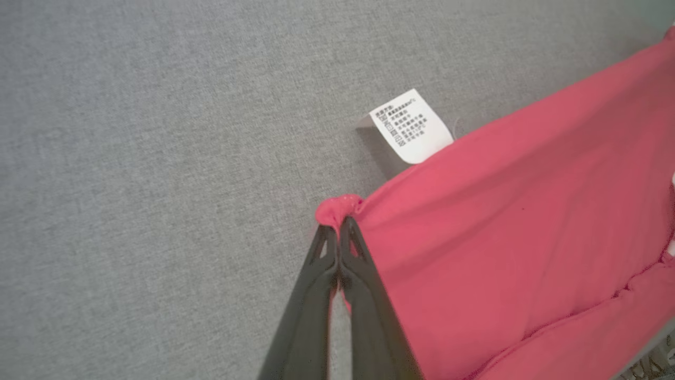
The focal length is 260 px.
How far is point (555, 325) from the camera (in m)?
0.171
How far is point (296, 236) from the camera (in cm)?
14.4
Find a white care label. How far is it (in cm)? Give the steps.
Location: (412, 127)
Opposite edges: (390, 101), (432, 154)
Apparent size = sqrt((432 - 390)^2 + (154 - 101)^2) = 68 px
Real size ≈ 3.3 cm
Distance from the camera = focal length * real size / apparent size = 260 * 3.3 / 68 = 12.6 cm
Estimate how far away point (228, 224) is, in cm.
13.8
